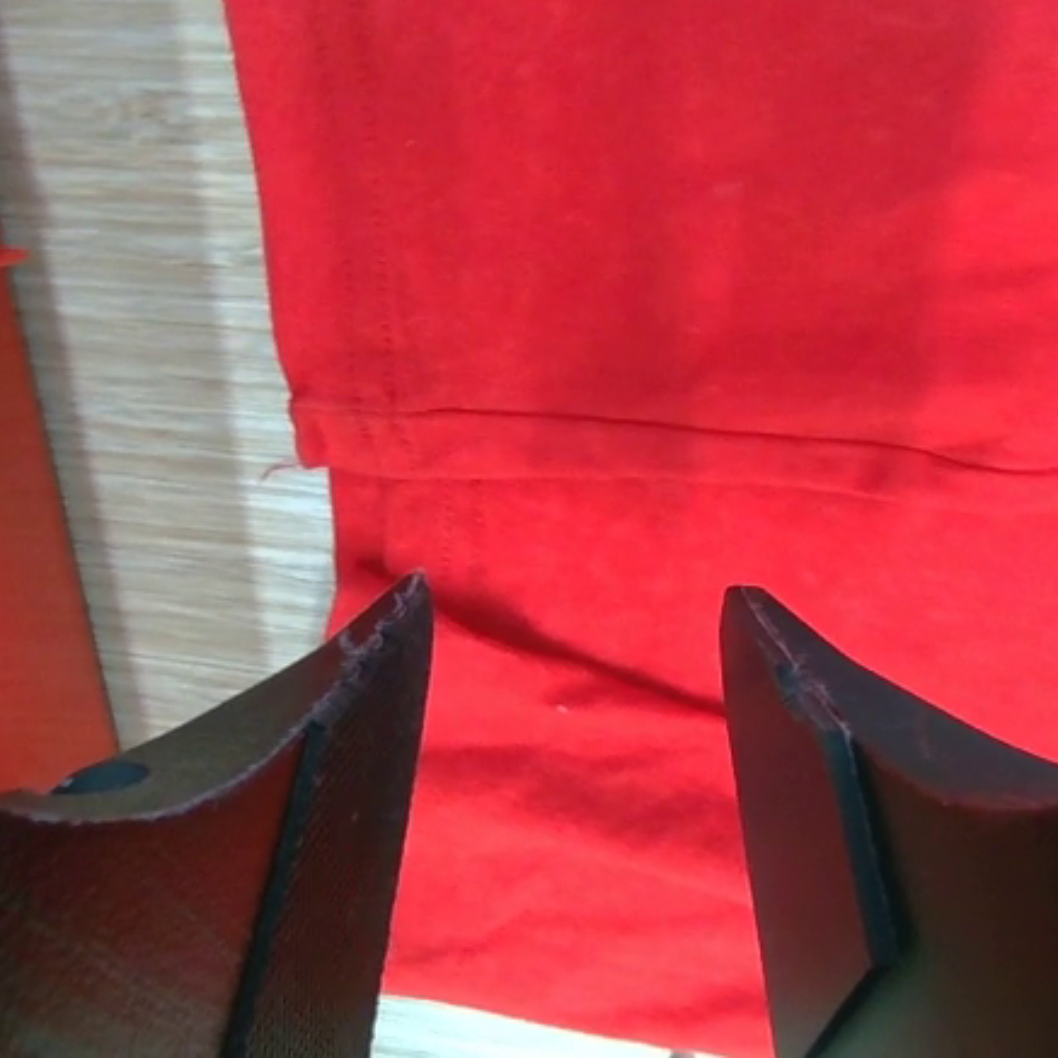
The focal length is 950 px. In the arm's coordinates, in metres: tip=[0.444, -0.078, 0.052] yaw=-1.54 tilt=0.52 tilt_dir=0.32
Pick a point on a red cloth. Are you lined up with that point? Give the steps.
Red cloth: pixel (889, 260)
Where the gripper would land: (614, 510)
Error right in the picture ≈ 0.046 m
Error up in the picture ≈ 0.049 m
Picture right, in the arm's axes = (cos(yaw), sin(yaw)) = (cos(-1.54), sin(-1.54)) = (0.031, -1.000)
Picture up, in the arm's axes = (-sin(yaw), cos(yaw)) = (1.000, 0.031)
Move = error right × picture right + error up × picture up = 0.046 × (0.031, -1.000) + 0.049 × (1.000, 0.031) = (0.050, -0.044) m
New position = tip + move = (0.444, -0.078) + (0.050, -0.044) = (0.494, -0.122) m
Distance to move = √(0.050² + (-0.044)²) = 0.067 m
Lined up (within 0.02 m)? 0.067 ≥ 0.02, so no
